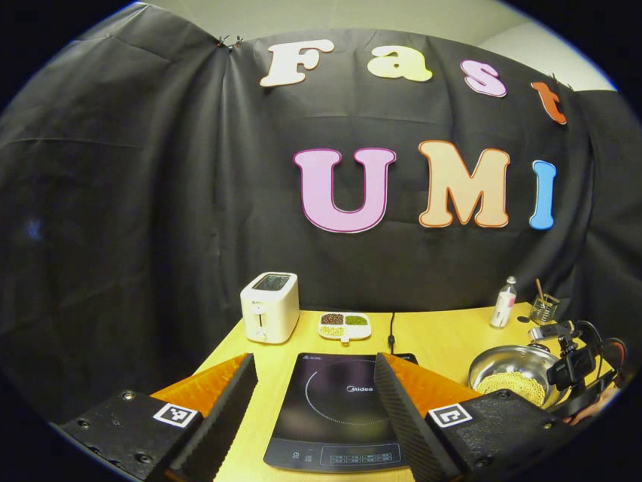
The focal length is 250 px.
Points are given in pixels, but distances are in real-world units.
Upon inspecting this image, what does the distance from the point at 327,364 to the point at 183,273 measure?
56.3cm

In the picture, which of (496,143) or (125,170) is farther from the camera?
(496,143)

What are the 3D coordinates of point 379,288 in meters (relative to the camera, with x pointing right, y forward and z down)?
(0.194, 0.759, 0.177)

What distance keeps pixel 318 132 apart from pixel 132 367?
0.981 m

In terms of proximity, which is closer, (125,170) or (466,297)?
(125,170)

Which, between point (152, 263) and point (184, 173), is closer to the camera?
point (152, 263)

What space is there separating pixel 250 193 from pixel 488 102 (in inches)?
37.01

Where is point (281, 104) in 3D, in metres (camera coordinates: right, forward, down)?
(-0.131, 0.707, -0.542)

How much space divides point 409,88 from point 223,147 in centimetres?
68.9

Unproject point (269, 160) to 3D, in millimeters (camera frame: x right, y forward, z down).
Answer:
(-171, 751, -305)

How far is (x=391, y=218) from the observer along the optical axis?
2.326 ft

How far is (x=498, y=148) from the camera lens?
1.919 ft

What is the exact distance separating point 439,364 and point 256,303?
50.3 cm

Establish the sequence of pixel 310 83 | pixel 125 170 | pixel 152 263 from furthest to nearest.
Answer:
pixel 310 83, pixel 152 263, pixel 125 170

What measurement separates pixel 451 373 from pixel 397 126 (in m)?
0.794

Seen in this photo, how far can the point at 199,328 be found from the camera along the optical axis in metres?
0.758

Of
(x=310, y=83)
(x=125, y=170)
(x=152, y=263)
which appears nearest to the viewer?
(x=125, y=170)

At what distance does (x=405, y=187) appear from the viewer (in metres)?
0.682

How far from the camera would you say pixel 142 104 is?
425mm

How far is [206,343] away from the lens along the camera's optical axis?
0.786 metres

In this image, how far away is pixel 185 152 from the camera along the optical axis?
66.0cm

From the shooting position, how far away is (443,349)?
0.531 metres

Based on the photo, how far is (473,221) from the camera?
2.157ft
